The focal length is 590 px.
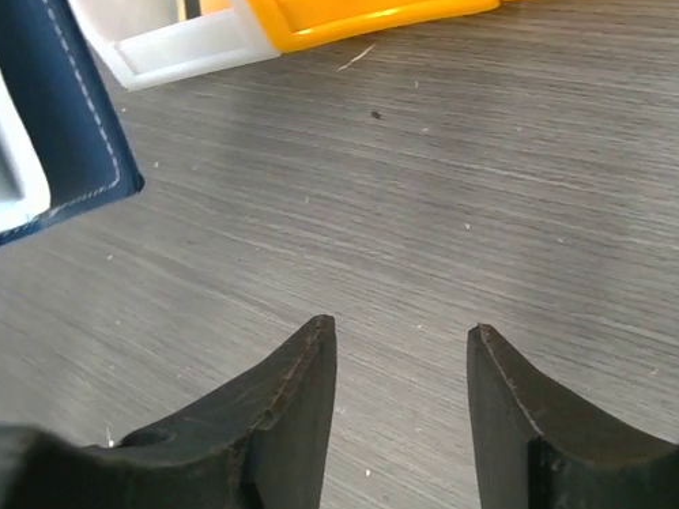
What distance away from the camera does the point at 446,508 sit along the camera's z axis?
263mm

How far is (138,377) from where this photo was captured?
0.39 meters

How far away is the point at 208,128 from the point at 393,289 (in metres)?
0.17

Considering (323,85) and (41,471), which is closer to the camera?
(41,471)

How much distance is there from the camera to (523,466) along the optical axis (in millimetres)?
70

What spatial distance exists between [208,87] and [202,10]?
4.4 cm

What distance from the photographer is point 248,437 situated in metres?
0.08

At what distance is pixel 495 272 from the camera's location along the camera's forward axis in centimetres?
26.1

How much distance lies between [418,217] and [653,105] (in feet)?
0.38

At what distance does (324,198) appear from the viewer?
0.32 meters

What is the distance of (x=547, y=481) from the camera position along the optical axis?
0.189 ft

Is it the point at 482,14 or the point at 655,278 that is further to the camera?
the point at 482,14

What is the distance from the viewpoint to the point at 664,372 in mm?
216

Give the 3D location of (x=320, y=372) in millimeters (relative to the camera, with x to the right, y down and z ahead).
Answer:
(-3, 24, 121)

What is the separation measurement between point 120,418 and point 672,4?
389mm

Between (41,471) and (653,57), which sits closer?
(41,471)

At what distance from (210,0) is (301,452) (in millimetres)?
326

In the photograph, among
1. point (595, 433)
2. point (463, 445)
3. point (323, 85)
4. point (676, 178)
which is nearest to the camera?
point (595, 433)

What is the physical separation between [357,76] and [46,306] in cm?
29.5

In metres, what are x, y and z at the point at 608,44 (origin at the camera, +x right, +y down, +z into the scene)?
(0.116, -0.090, 0.241)

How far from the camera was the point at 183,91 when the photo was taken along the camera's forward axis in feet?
1.29

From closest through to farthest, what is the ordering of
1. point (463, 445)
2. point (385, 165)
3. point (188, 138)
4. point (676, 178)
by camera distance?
point (676, 178) < point (463, 445) < point (385, 165) < point (188, 138)

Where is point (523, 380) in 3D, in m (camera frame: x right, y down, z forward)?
(0.032, 0.022, 0.099)
